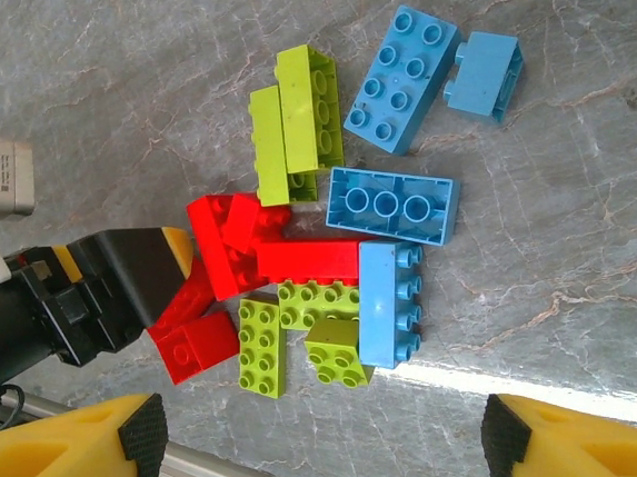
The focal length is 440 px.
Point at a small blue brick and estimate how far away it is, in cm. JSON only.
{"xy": [490, 61], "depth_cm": 17.9}
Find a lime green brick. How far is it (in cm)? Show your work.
Position in the image: (306, 72)
Edges: (303, 46), (315, 170)
Size in the image = sqrt((315 - 303)**2 + (170 - 46)**2) = 125 px
Actual size ~ 6.3 cm
Distance from the camera = focal length * actual size / size in the image = 440 * 6.3 / 125 = 22.2 cm
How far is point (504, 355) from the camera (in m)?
0.22
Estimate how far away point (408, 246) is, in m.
0.22
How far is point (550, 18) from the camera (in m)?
0.19
